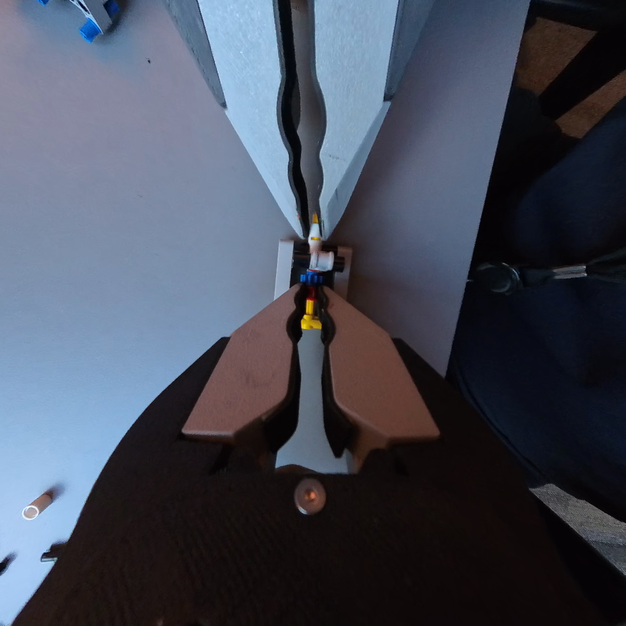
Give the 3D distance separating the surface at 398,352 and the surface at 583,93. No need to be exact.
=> 0.46 meters
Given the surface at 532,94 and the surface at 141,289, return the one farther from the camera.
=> The surface at 532,94
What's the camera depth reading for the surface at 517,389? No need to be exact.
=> 0.22 meters
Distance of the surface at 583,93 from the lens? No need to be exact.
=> 0.31 meters
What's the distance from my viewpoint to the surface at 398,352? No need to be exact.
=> 0.09 meters
